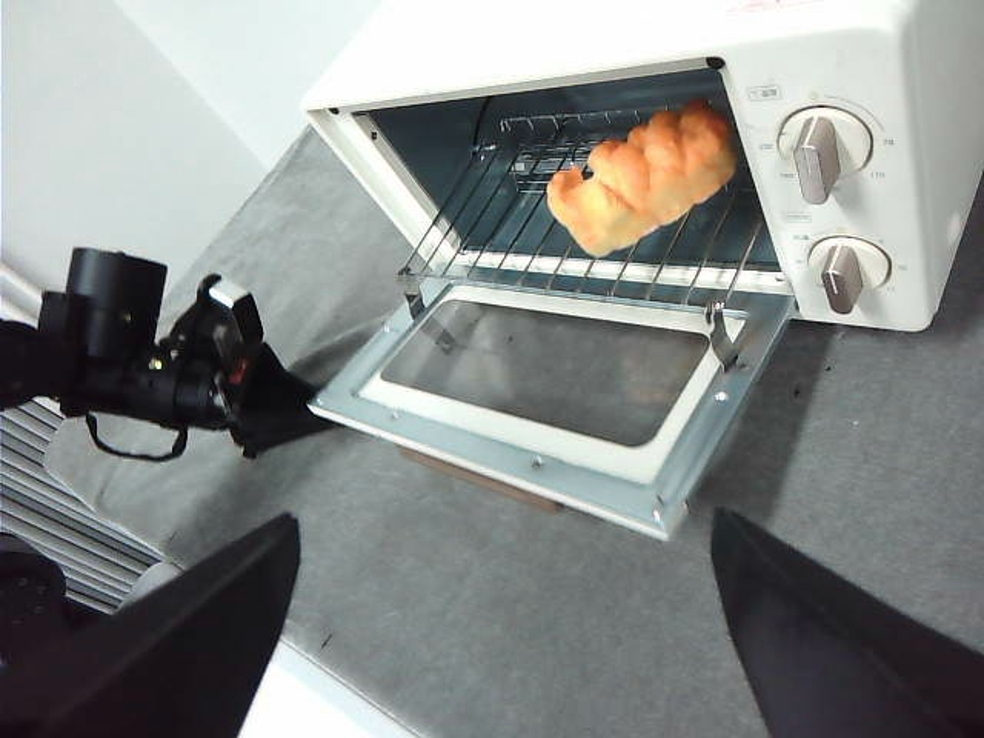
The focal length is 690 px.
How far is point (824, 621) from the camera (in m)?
0.085
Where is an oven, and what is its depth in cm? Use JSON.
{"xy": [558, 372], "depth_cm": 49.0}
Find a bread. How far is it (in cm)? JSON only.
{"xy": [674, 160], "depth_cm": 35.8}
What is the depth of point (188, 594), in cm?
9.1
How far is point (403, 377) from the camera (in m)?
0.536
